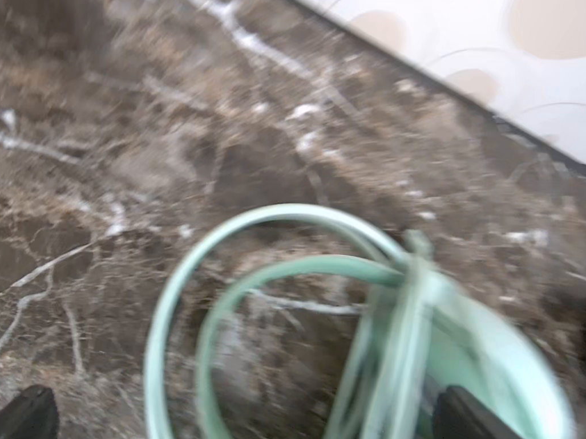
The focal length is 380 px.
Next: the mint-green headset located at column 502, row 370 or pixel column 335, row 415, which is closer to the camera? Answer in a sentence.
Looking at the mint-green headset located at column 502, row 370 and pixel column 335, row 415, what sits nearer the lens is the mint-green headset located at column 502, row 370.
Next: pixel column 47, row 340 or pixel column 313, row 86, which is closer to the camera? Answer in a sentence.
Looking at pixel column 47, row 340 and pixel column 313, row 86, what sits nearer the lens is pixel column 47, row 340.
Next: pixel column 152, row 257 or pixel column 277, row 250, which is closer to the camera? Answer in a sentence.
Looking at pixel column 152, row 257 and pixel column 277, row 250, what sits nearer the lens is pixel column 152, row 257.
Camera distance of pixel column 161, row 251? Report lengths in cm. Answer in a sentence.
The camera's distance to pixel column 161, row 251 comes out to 23.4 centimetres.
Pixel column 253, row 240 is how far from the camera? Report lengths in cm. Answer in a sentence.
From the lens, pixel column 253, row 240 is about 26.1 centimetres away.
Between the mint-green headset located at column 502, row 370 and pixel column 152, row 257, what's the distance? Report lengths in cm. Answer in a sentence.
Measured point to point, the mint-green headset located at column 502, row 370 and pixel column 152, row 257 are 19.2 centimetres apart.
